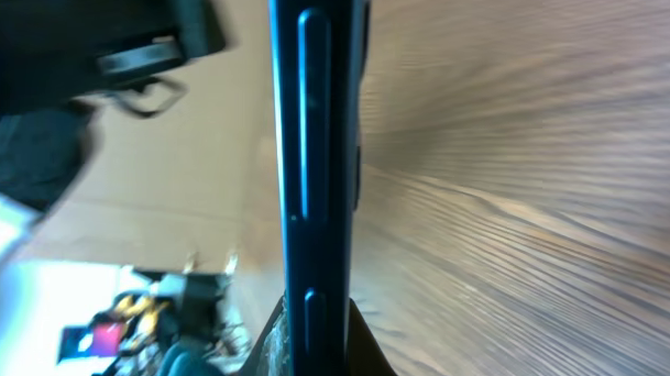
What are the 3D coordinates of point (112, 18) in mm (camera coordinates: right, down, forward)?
(-117, -89, 182)

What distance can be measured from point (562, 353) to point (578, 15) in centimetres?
24.7

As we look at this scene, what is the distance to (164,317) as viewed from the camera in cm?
329.6

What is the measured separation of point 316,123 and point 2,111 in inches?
7.32

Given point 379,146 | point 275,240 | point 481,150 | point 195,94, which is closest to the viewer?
point 481,150

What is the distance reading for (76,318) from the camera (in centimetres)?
301.2

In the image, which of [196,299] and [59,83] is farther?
[196,299]

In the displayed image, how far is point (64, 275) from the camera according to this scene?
299.2cm

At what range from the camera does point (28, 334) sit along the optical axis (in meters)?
2.776

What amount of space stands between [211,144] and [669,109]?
852 mm

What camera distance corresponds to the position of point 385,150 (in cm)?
45.0

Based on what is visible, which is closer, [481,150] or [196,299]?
[481,150]

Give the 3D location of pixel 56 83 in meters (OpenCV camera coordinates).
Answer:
(-0.137, -0.052, 0.171)

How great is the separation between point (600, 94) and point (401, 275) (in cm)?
24.4

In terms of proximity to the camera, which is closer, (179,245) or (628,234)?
(628,234)

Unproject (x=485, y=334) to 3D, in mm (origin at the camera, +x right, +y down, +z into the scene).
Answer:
(125, 122, 297)

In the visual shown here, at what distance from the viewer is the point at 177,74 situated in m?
0.825

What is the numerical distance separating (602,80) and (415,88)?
19.8 centimetres

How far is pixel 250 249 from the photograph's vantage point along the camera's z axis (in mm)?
849

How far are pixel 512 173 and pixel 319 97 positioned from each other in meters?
0.287

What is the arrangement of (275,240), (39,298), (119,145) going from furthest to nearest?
(39,298) > (119,145) > (275,240)

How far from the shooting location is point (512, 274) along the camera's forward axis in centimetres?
28.6

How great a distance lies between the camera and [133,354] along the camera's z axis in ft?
7.808
